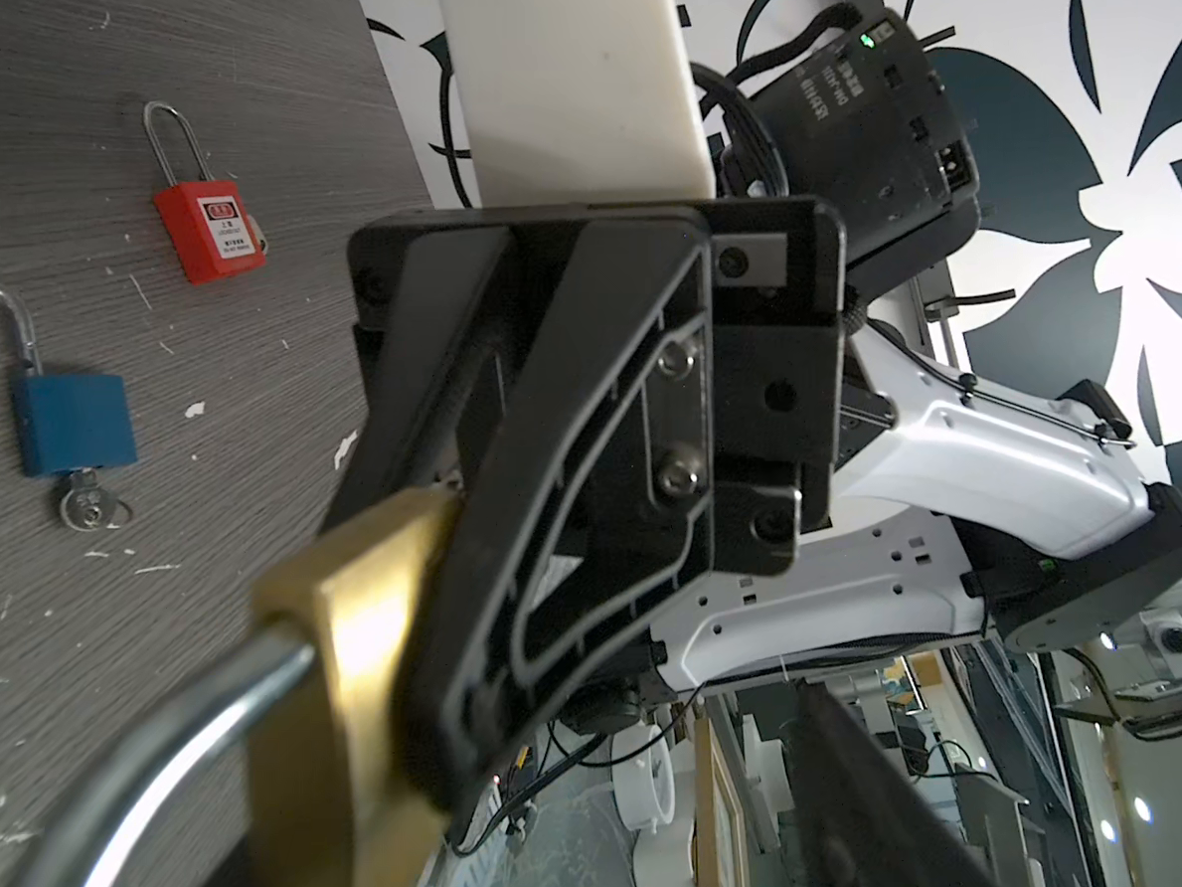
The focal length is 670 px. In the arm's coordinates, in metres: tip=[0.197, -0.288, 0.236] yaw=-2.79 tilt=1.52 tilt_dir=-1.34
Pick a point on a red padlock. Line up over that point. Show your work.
Red padlock: at (211, 228)
Going straight down, the gripper lands: left of the image
Gap right in the image ≈ -0.032 m, after correcting for the viewing angle (in raw pixels, the point is right of the landing spot)
Gap up in the image ≈ 0.267 m
Image right, in the arm's axes = (cos(yaw), sin(yaw)) = (cos(-2.79), sin(-2.79)) = (-0.939, -0.344)
Image up, in the arm's axes = (-sin(yaw), cos(yaw)) = (0.344, -0.939)
Move = gap right · image right + gap up · image up = -0.032 · (-0.939, -0.344) + 0.267 · (0.344, -0.939) = (0.122, -0.240) m
Goal = tip + move = (0.197, -0.288) + (0.122, -0.240) = (0.319, -0.528) m
Length of the move = √(0.122² + (-0.240)²) = 0.269 m
Lined up before moving (within 0.02 m)? 0.269 ≥ 0.02, so no
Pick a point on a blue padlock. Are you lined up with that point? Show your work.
Blue padlock: at (72, 429)
Going straight down, the gripper lands: left of the image
Gap right in the image ≈ -0.013 m, after correcting for the viewing angle (in raw pixels, the point is right of the landing spot)
Gap up in the image ≈ 0.147 m
Image right, in the arm's axes = (cos(yaw), sin(yaw)) = (cos(-2.79), sin(-2.79)) = (-0.939, -0.344)
Image up, in the arm's axes = (-sin(yaw), cos(yaw)) = (0.344, -0.939)
Move = gap right · image right + gap up · image up = -0.013 · (-0.939, -0.344) + 0.147 · (0.344, -0.939) = (0.063, -0.134) m
Goal = tip + move = (0.197, -0.288) + (0.063, -0.134) = (0.260, -0.422) m
Length of the move = √(0.063² + (-0.134)²) = 0.148 m
Lined up (within 0.02 m)? 0.148 ≥ 0.02, so no
